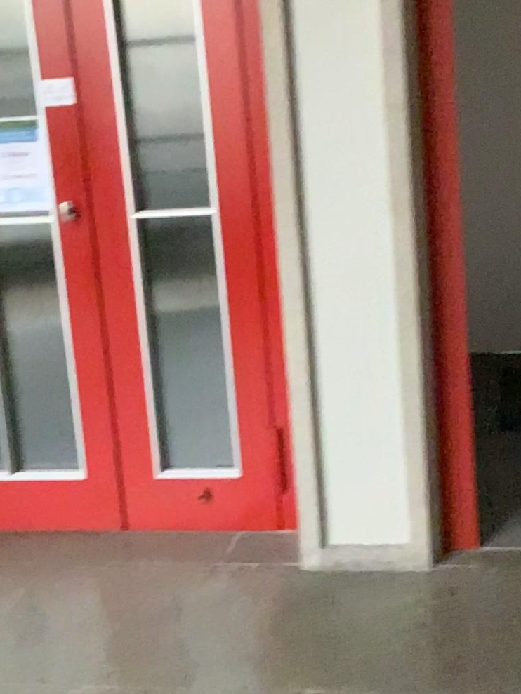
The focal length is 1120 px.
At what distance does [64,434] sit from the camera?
149 inches

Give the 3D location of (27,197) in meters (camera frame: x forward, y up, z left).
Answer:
(3.60, 0.48, 0.74)

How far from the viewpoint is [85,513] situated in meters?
3.81

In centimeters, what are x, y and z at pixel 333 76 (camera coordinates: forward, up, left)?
(306, 75, -20)

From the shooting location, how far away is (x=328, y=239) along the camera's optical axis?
3172 mm

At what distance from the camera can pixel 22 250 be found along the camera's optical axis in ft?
12.1

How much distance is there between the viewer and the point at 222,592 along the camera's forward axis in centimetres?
334

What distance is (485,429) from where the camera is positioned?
4.49 metres

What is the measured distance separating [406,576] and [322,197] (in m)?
1.15

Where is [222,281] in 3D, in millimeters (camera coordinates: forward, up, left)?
(3480, 204, 117)

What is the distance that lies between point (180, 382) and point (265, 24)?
49.1 inches

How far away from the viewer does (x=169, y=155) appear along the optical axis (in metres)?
3.49

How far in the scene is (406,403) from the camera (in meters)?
3.31

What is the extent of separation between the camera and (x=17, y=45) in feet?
11.3
